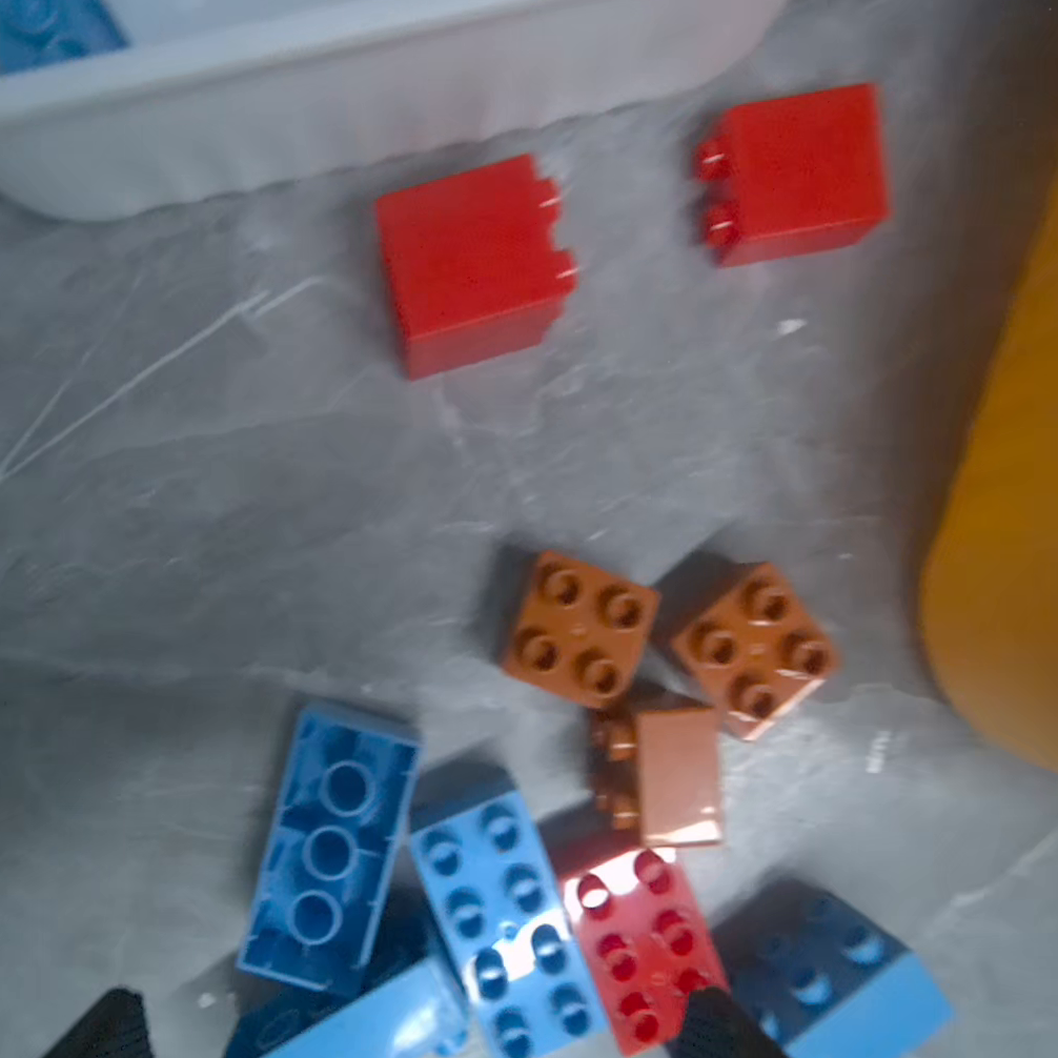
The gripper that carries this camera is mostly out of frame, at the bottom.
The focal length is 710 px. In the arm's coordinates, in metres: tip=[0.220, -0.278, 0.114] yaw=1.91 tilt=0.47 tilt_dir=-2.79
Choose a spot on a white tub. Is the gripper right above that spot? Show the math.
White tub: at (282, 134)
Where the gripper would land: (421, 844)
Error right in the picture ≈ -0.031 m
Error up in the picture ≈ 0.157 m
Picture right, in the arm's axes = (cos(yaw), sin(yaw)) = (cos(1.91), sin(1.91)) = (-0.333, 0.943)
Picture up, in the arm's axes = (-sin(yaw), cos(yaw)) = (-0.943, -0.333)
Move = error right × picture right + error up × picture up = -0.031 × (-0.333, 0.943) + 0.157 × (-0.943, -0.333) = (-0.138, -0.082) m
Goal = tip + move = (0.220, -0.278) + (-0.138, -0.082) = (0.082, -0.360) m
Distance to move = √((-0.138)² + (-0.082)²) = 0.161 m
Lined up (within 0.02 m)? 0.161 ≥ 0.02, so no
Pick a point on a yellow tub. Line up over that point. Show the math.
Yellow tub: at (1024, 603)
Where the gripper would land: (421, 844)
Error right in the picture ≈ 0.128 m
Error up in the picture ≈ 0.056 m
Picture right, in the arm's axes = (cos(yaw), sin(yaw)) = (cos(1.91), sin(1.91)) = (-0.333, 0.943)
Picture up, in the arm's axes = (-sin(yaw), cos(yaw)) = (-0.943, -0.333)
Move = error right × picture right + error up × picture up = 0.128 × (-0.333, 0.943) + 0.056 × (-0.943, -0.333) = (-0.095, 0.102) m
Goal = tip + move = (0.220, -0.278) + (-0.095, 0.102) = (0.125, -0.176) m
Distance to move = √((-0.095)² + 0.102²) = 0.139 m
Lined up before the move (within 0.02 m)? 0.139 ≥ 0.02, so no
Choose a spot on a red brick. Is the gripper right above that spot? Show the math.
Red brick: at (644, 942)
Where the gripper would land: (421, 844)
Error right in the picture ≈ 0.057 m
Error up in the picture ≈ -0.024 m
Picture right, in the arm's axes = (cos(yaw), sin(yaw)) = (cos(1.91), sin(1.91)) = (-0.333, 0.943)
Picture up, in the arm's axes = (-sin(yaw), cos(yaw)) = (-0.943, -0.333)
Move = error right × picture right + error up × picture up = 0.057 × (-0.333, 0.943) + (-0.024) × (-0.943, -0.333) = (0.004, 0.062) m
Goal = tip + move = (0.220, -0.278) + (0.004, 0.062) = (0.224, -0.216) m
Distance to move = √(0.004² + 0.062²) = 0.062 m
Lined up (within 0.02 m)? 0.062 ≥ 0.02, so no
